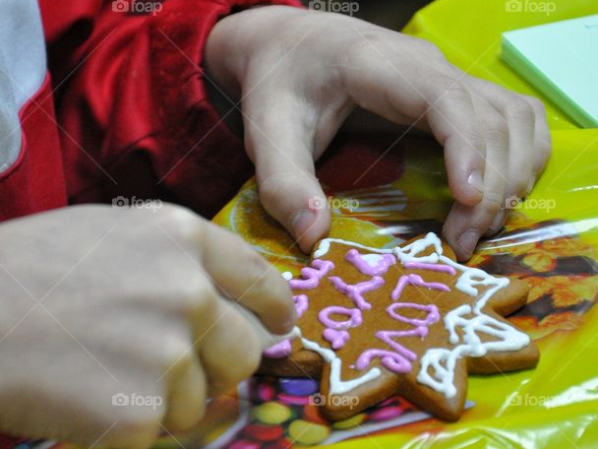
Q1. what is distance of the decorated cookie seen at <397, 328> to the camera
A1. Depth: 49.4 cm.

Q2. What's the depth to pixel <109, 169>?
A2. Close to 61.7 cm.

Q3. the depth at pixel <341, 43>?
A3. 56.6 cm, roughly.

